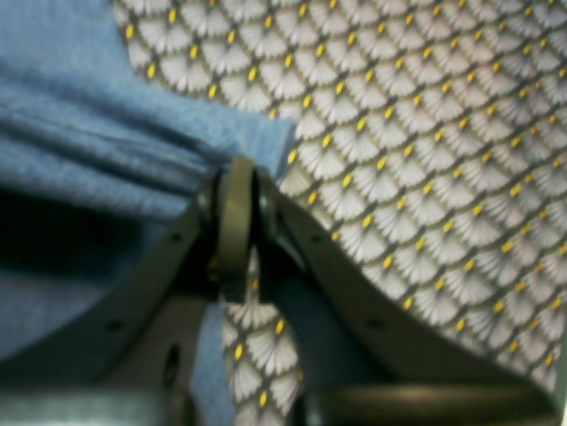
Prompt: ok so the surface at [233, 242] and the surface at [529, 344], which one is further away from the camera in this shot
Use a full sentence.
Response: Given the surface at [233, 242] and the surface at [529, 344], the farther one from the lens is the surface at [529, 344].

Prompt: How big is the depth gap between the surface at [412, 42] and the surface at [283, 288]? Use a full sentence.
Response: The depth gap between the surface at [283, 288] and the farther surface at [412, 42] is 15.7 centimeters.

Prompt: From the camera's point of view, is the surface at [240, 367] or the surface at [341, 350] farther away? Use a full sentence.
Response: Between the surface at [341, 350] and the surface at [240, 367], the object deeper in the scene is the surface at [240, 367].

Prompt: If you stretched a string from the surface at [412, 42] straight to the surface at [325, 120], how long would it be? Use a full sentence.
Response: In the real scene, the surface at [412, 42] and the surface at [325, 120] are separated by 9.8 centimeters, point to point.

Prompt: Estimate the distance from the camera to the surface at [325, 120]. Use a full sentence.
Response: The depth at the surface at [325, 120] is 21.5 centimeters.

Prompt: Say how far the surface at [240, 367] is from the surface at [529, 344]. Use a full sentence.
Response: The distance from the surface at [240, 367] to the surface at [529, 344] is 20.5 centimeters.

